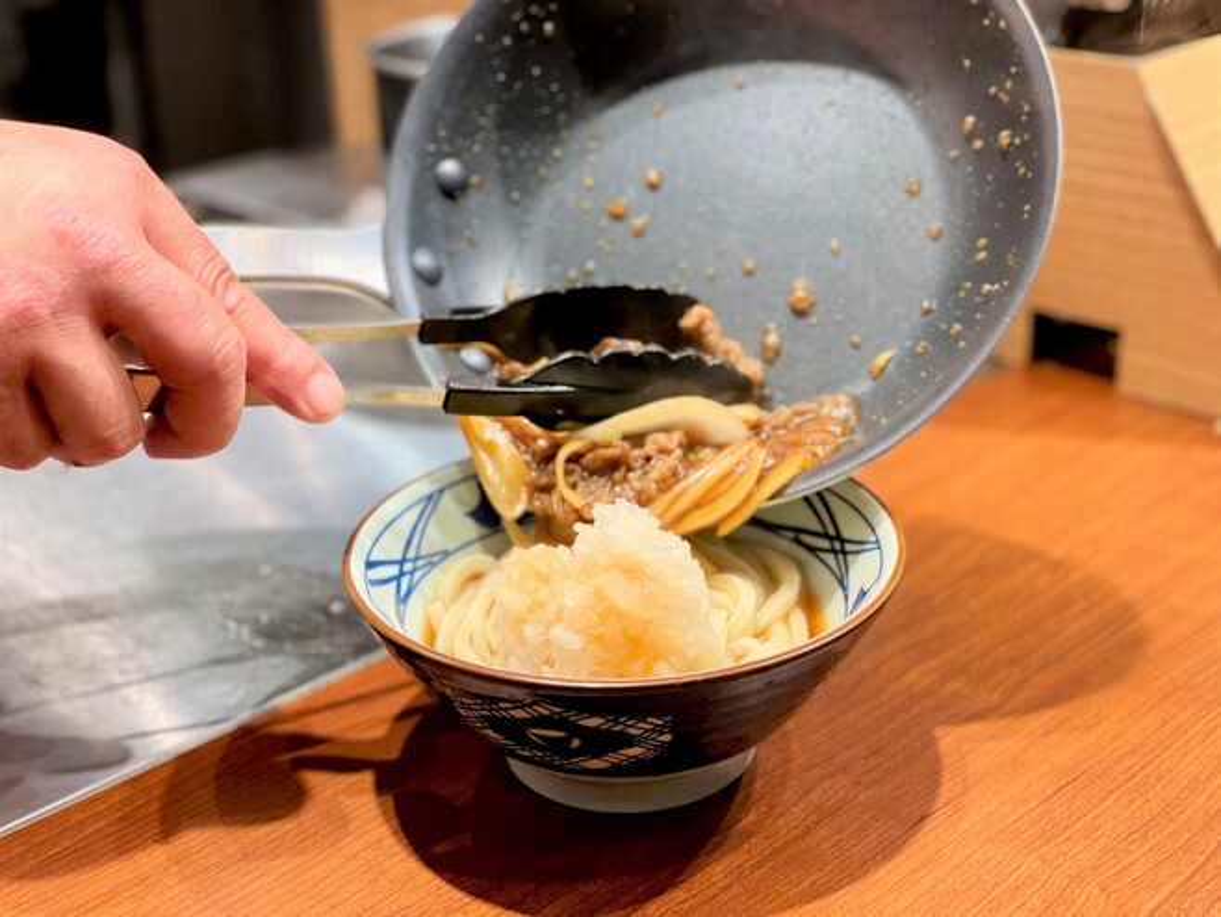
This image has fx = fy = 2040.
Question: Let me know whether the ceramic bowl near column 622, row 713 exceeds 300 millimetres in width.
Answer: No.

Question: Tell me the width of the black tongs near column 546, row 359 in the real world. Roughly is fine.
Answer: ~41 millimetres.

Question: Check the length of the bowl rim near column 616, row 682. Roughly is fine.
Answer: ~146 millimetres.

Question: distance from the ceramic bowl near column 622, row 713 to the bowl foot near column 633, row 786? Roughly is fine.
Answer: ~59 millimetres.

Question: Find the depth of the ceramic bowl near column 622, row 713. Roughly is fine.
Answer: ~577 millimetres.

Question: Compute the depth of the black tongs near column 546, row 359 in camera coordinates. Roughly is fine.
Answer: ~708 millimetres.

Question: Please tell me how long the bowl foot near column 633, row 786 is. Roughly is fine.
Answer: ~68 millimetres.

